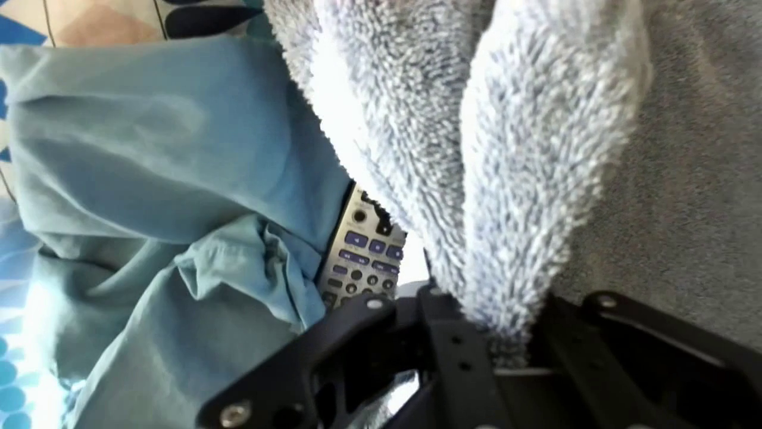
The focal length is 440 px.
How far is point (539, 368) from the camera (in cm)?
10.4
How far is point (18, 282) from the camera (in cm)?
25.4
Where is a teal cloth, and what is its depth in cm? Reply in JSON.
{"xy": [183, 180], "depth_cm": 19.8}
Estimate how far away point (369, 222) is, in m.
0.243
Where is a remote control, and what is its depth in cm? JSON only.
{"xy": [361, 263], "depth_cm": 24.7}
